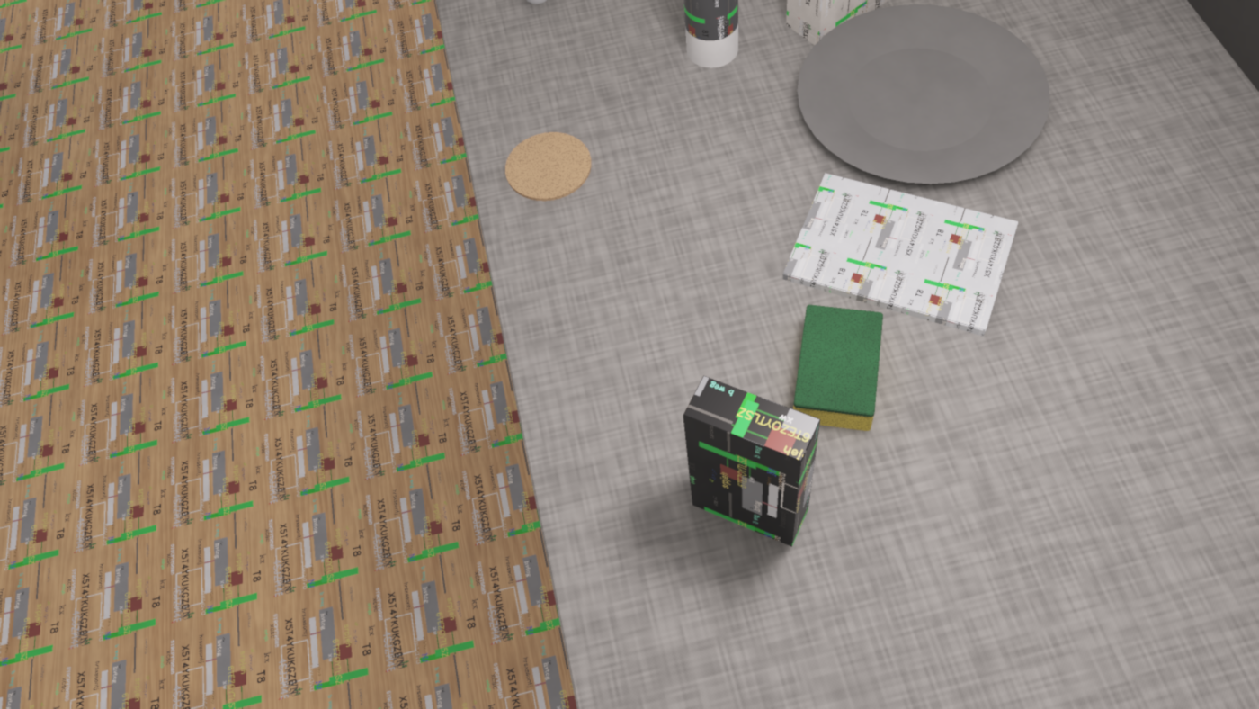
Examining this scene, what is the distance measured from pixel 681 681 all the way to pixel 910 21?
78.2 cm

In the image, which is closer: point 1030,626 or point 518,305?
point 1030,626

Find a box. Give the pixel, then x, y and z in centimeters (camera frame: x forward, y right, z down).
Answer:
(750,459), at (78.9, 9.1, 7.9)

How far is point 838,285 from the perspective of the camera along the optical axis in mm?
1020

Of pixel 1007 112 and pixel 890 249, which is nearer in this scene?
pixel 890 249

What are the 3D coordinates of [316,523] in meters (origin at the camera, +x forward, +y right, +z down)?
(1.784, -0.533, 0.288)

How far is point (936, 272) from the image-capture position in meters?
1.018

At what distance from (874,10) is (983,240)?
336 millimetres

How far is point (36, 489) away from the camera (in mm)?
1870

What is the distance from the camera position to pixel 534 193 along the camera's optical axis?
3.689 ft

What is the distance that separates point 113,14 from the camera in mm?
2532

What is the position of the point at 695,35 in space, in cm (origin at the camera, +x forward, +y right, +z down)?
(117.0, 7.4, -35.7)

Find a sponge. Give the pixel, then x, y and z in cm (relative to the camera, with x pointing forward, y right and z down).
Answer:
(839, 366), at (94.6, 19.0, 1.1)

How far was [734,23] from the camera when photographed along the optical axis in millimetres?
1164

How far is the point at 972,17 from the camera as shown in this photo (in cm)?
118.1

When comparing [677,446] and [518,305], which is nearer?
[677,446]

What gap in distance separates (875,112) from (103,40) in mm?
2085

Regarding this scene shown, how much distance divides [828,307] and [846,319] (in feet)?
0.070

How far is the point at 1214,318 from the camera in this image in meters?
0.975
